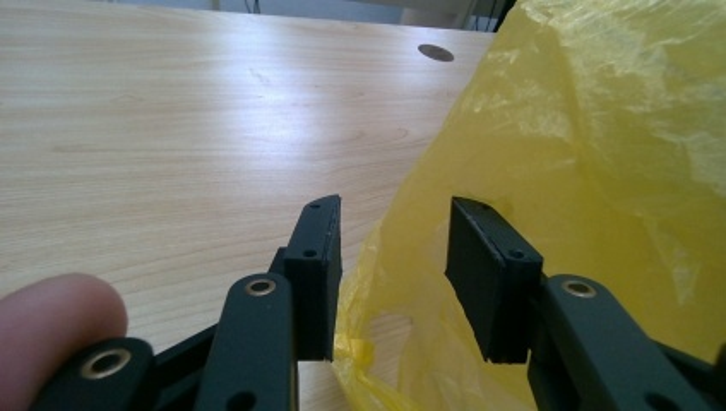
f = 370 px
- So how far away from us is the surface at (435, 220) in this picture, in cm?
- 12.7 centimetres
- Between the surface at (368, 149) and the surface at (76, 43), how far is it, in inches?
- 10.6 inches
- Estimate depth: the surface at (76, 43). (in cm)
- 31.8 centimetres
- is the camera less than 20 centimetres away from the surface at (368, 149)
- no
